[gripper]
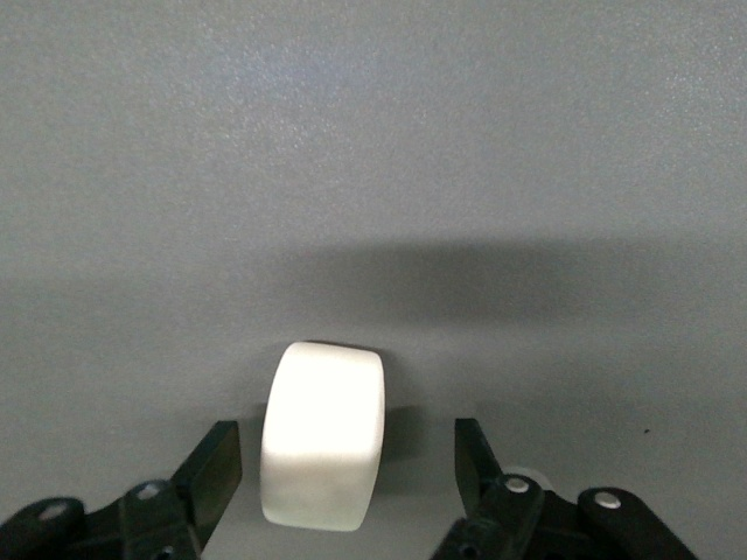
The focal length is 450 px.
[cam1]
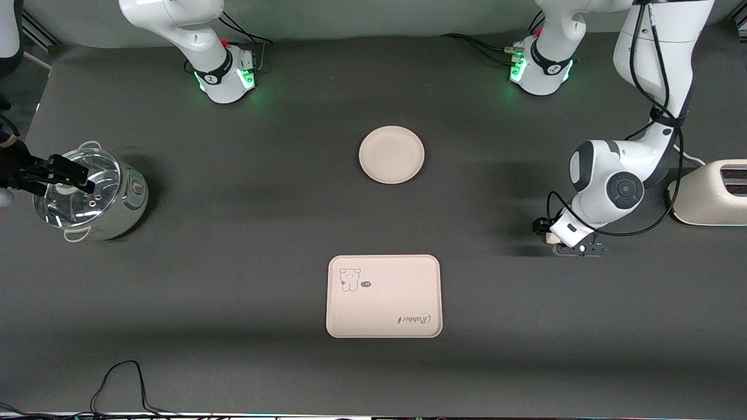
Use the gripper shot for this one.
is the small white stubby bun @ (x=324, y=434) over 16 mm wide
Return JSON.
{"answer": true}
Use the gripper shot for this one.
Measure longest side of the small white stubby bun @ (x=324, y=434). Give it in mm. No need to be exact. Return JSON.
{"answer_mm": 58}
